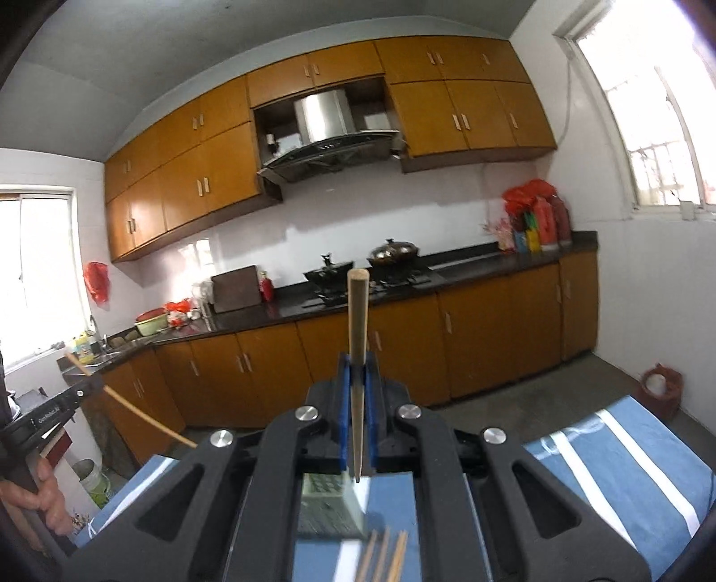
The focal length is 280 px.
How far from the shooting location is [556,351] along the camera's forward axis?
4.524ft

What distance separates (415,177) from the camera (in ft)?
5.920

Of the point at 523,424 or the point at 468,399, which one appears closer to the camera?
the point at 523,424

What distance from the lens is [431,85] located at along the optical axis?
133.6cm

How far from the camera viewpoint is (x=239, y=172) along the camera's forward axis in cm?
149.3

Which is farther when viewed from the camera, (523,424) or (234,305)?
(234,305)

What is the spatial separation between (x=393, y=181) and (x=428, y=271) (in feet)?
2.239

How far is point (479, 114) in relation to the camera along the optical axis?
1353 millimetres

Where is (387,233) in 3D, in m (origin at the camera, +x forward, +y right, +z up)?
(1.880, 0.214, 0.405)

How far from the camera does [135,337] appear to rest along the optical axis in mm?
1764

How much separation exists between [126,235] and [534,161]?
334.7 cm

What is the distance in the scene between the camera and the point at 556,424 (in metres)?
1.005

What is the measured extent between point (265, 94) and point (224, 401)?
2039mm

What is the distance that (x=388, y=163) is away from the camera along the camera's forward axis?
1799mm

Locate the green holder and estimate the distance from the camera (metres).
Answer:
(329, 506), 0.273 metres

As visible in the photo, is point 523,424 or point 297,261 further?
point 297,261

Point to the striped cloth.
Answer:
(604,452)

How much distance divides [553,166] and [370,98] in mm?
1441

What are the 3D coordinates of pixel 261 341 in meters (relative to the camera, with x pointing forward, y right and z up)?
(1.451, -0.528, -0.273)
